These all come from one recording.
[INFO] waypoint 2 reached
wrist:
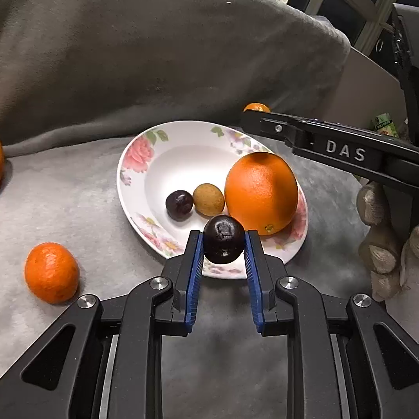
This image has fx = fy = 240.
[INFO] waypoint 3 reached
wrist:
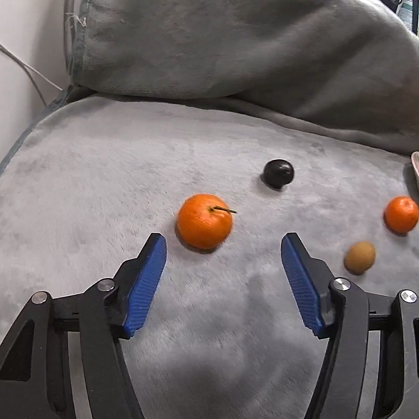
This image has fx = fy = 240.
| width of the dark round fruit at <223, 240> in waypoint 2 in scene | 2.0 centimetres. |
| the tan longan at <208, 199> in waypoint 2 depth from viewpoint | 20.0 centimetres. |
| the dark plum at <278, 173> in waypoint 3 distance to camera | 20.3 centimetres. |
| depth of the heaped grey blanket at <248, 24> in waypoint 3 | 21.8 centimetres. |
